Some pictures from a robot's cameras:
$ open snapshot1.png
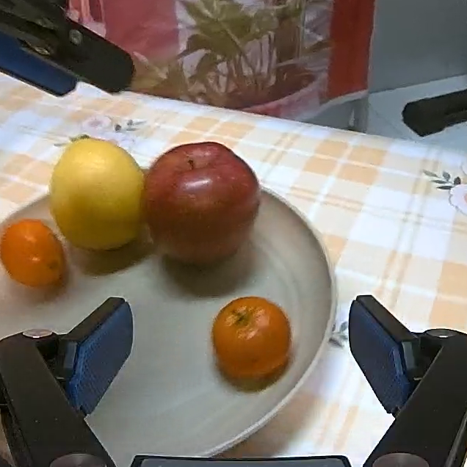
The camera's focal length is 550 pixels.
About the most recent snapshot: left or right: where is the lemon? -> left
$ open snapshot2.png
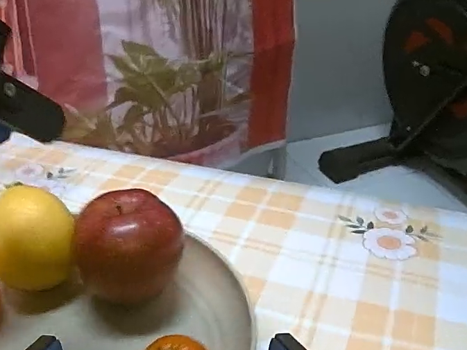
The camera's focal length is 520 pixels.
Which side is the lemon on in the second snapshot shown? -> left
